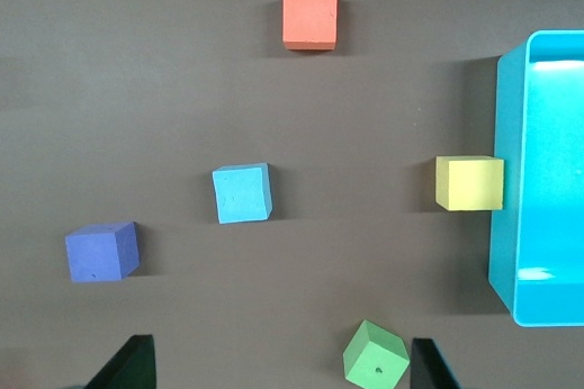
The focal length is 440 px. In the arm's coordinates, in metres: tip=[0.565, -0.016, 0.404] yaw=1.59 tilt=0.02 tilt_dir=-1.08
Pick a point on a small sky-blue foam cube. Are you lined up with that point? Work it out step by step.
Small sky-blue foam cube: pixel (243, 199)
Going straight down, the gripper lands at: (311, 195)
Gap right in the picture ≈ -0.078 m
Gap up in the picture ≈ 0.004 m
Picture right, in the arm's axes = (cos(yaw), sin(yaw)) = (cos(1.59), sin(1.59)) = (-0.019, 1.000)
Picture up, in the arm's axes = (-sin(yaw), cos(yaw)) = (-1.000, -0.019)
Move = gap right · picture right + gap up · picture up = -0.078 · (-0.019, 1.000) + 0.004 · (-1.000, -0.019) = (-0.003, -0.078) m
Goal = tip + move = (0.565, -0.016) + (-0.003, -0.078) = (0.562, -0.094) m
Length of the move = √((-0.003)² + (-0.078)²) = 0.078 m
Lined up (within 0.02 m)? 0.078 ≥ 0.02, so no
